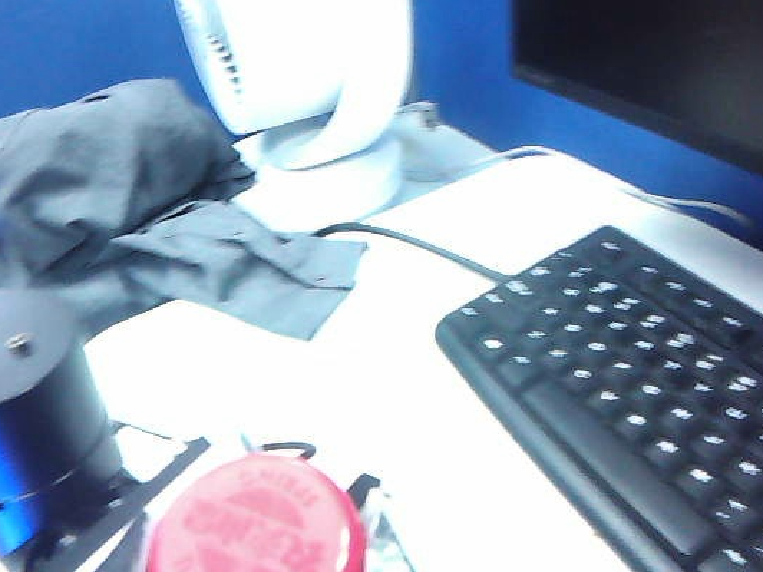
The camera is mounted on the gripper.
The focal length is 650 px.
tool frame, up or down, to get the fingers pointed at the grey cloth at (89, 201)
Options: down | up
down
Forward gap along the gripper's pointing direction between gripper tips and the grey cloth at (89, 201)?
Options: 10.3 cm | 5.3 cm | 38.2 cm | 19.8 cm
38.2 cm
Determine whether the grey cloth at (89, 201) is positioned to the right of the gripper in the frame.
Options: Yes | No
No
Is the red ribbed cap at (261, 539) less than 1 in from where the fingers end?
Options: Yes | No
Yes
